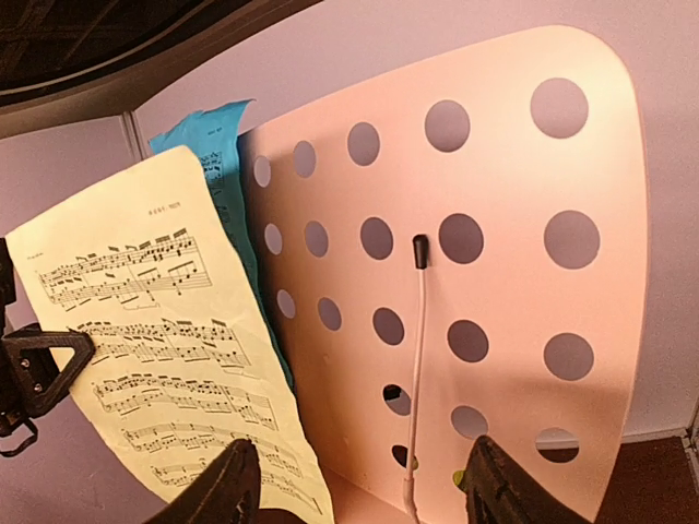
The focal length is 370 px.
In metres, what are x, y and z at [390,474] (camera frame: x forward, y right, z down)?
(0.209, 0.023, 0.137)

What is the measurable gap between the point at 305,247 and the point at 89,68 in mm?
3126

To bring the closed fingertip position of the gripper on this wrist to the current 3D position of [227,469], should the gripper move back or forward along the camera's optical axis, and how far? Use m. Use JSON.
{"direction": "back", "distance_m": 0.018}

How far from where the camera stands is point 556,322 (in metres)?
0.119

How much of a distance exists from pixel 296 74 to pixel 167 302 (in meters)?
0.500

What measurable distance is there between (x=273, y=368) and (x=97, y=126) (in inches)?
33.80

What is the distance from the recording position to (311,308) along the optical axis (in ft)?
0.717

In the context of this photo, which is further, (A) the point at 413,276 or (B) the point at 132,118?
(B) the point at 132,118

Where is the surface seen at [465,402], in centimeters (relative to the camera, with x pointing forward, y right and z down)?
(15.6, 5.1, 6.5)

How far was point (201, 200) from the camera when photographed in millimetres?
158

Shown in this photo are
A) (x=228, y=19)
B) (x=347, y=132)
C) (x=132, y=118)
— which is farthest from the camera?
(x=228, y=19)

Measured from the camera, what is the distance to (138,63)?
7.019ft

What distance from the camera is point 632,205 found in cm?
9.2

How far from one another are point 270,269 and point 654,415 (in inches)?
32.05

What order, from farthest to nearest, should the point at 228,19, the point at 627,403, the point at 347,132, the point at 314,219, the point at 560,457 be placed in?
the point at 228,19 > the point at 314,219 > the point at 347,132 > the point at 560,457 > the point at 627,403

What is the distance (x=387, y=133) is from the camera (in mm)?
151

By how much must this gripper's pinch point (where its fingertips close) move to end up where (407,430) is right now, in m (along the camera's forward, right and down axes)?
(0.096, 0.028, 0.040)

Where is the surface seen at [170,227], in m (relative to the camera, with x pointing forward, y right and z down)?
(0.164, -0.089, -0.016)

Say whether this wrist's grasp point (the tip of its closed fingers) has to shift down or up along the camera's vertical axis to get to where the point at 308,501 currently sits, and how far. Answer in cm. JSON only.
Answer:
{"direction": "down", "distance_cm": 10.0}

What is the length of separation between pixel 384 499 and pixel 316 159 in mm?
226

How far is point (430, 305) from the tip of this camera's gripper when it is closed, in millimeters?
80

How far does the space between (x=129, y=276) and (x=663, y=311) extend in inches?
29.21

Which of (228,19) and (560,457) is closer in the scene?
(560,457)

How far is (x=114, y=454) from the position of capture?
641mm

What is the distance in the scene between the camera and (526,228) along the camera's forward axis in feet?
0.394

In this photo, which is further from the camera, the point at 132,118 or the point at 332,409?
the point at 132,118

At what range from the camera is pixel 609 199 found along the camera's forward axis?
0.097 meters
